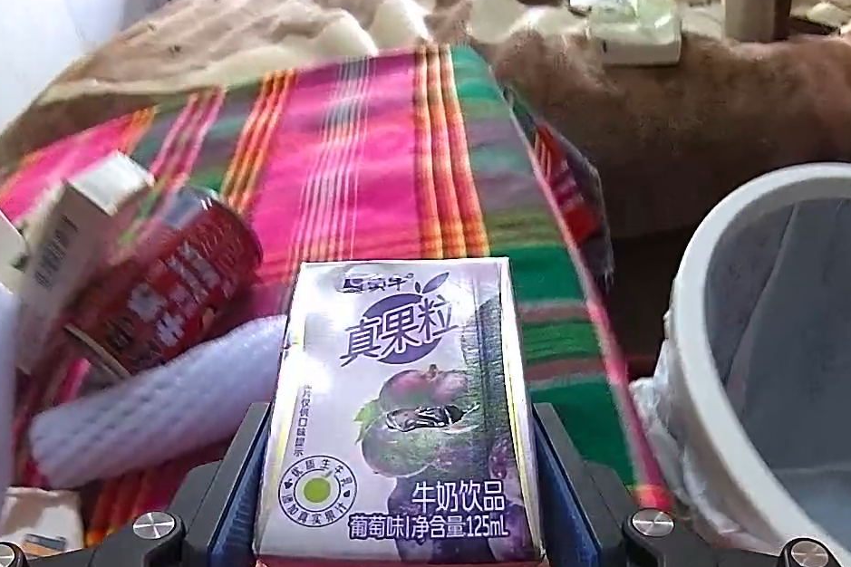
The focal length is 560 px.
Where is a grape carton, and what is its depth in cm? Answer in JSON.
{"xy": [400, 481], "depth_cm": 9.1}
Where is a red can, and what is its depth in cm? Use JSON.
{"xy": [193, 256], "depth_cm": 21.4}
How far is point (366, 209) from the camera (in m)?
0.279
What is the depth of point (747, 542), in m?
0.126
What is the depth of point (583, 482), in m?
0.086
